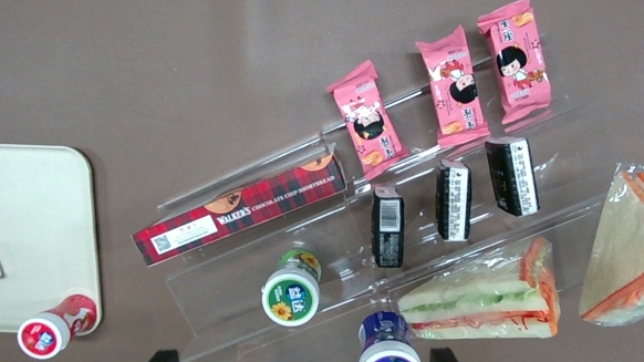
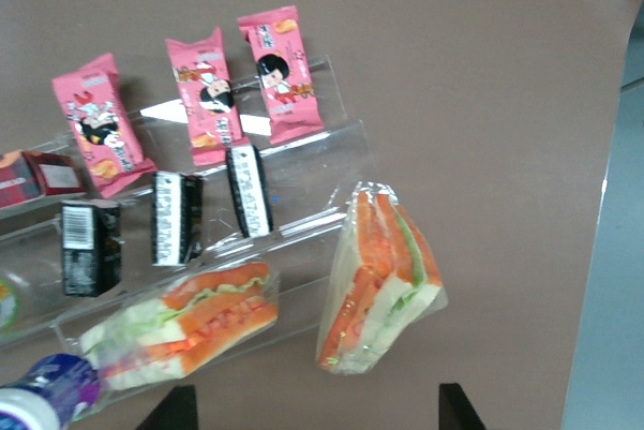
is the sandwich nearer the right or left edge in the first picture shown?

Right.

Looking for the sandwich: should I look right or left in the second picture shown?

Left.

